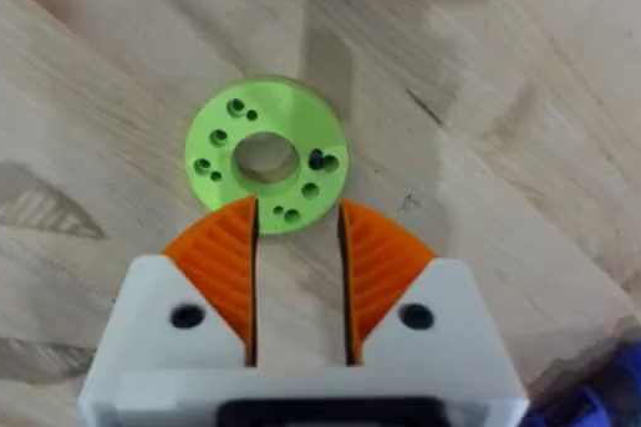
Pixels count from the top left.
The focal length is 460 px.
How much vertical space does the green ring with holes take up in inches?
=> 0.8
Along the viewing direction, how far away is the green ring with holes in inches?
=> 9.1
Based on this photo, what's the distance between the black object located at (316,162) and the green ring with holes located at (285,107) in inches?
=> 1.3
